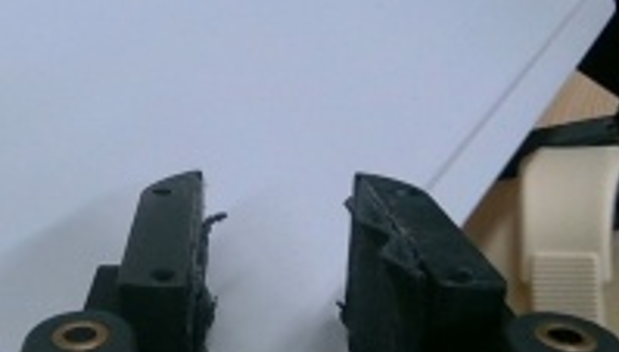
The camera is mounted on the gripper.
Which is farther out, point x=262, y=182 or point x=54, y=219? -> Point x=262, y=182.
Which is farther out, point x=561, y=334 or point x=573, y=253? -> Point x=573, y=253.
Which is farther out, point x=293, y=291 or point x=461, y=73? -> Point x=461, y=73.
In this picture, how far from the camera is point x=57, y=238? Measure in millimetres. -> Approximately 95mm.
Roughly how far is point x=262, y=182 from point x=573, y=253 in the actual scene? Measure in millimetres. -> Approximately 132mm.
